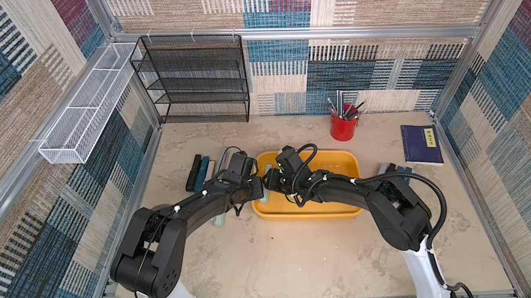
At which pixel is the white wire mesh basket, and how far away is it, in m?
(69, 140), 0.711 m
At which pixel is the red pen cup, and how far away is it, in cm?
(341, 129), 111.5 cm
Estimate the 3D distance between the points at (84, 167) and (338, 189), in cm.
70.5
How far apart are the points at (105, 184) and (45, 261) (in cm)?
27.1
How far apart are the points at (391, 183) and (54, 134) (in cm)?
75.6
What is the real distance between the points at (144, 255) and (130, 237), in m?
0.046
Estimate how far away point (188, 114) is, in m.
1.244
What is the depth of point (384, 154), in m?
1.112
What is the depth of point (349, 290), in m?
0.808
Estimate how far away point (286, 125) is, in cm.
120.9
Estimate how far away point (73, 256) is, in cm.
78.0
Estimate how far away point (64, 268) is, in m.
0.748
